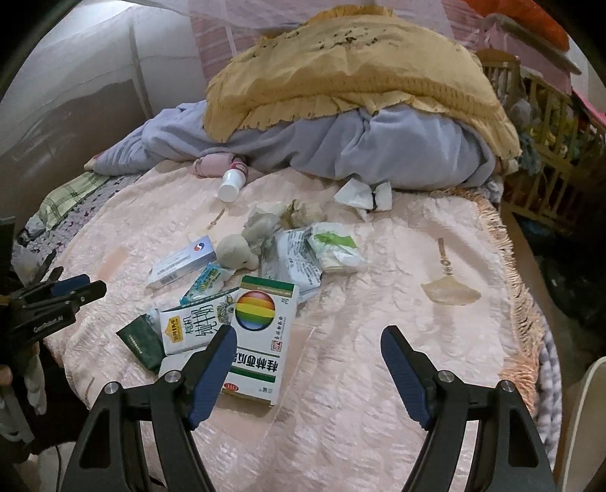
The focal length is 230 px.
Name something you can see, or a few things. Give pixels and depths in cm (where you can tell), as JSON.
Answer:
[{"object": "wooden crib", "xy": [545, 114]}, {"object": "rainbow-logo box", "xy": [261, 337], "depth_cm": 18.1}]

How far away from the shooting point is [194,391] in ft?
0.215

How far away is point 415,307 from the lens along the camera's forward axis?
22.6 centimetres

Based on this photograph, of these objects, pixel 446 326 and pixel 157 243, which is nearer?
pixel 446 326

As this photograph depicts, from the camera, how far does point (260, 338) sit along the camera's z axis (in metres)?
0.181

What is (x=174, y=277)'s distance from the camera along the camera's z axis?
0.313 metres

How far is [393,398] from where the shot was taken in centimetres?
16.3

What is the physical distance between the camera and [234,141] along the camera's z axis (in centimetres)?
46.7

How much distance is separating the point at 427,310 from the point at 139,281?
417 mm

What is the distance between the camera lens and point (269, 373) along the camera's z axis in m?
0.172

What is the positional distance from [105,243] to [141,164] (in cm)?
48.6

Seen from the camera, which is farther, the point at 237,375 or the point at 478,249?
the point at 478,249

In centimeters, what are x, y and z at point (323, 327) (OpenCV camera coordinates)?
(1.9, 5.9, 23.0)

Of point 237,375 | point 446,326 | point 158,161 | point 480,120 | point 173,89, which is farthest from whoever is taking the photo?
point 173,89

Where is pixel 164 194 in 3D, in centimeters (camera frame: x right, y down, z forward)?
(-36.5, -19.2, 50.8)

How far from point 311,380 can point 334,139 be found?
1.173 ft

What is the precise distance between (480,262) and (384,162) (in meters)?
0.186

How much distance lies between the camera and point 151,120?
0.773m
